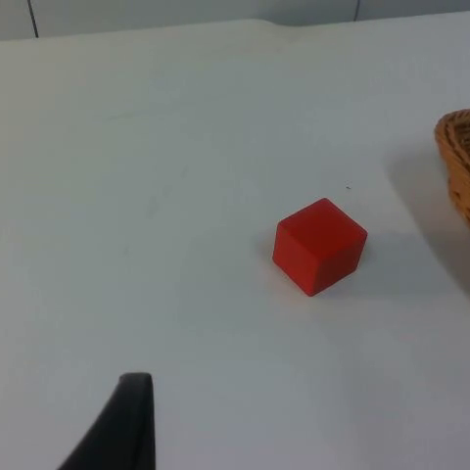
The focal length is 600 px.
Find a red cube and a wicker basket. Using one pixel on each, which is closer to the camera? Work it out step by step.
Red cube: pixel (319, 242), depth ~ 45.2 cm
Wicker basket: pixel (456, 127), depth ~ 51.0 cm
Compare the depths: 45.2 < 51.0
Answer: red cube
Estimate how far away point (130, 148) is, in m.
0.603
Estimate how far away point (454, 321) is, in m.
0.458
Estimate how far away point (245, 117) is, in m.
0.628
